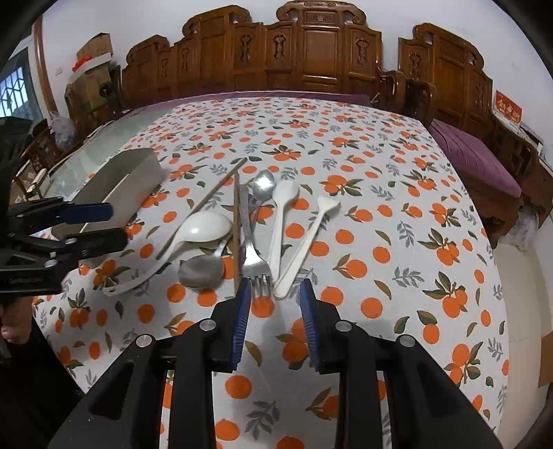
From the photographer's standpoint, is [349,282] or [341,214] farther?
[341,214]

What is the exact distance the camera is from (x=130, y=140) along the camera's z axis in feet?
1.59

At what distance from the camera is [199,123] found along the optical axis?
47.7 cm

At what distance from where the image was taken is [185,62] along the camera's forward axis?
42.09 inches

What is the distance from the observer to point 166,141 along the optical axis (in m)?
0.42

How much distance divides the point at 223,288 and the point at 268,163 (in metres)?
0.21

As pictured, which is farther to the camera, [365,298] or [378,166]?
[378,166]

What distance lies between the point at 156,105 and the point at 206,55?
566mm

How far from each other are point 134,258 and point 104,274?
0.170ft

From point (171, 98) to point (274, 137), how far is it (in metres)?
1.47

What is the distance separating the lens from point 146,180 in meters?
0.28

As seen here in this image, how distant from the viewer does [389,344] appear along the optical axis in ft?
0.21

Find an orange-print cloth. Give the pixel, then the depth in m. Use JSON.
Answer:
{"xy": [380, 242], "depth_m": 0.216}

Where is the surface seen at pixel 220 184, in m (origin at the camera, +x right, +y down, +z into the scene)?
(-0.078, -0.069, 0.292)

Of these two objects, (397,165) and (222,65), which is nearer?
(397,165)

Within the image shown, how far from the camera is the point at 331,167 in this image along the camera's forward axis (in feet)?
1.01

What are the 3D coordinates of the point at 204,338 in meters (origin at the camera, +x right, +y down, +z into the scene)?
(-0.026, 0.038, 0.068)

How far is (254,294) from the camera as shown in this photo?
188mm
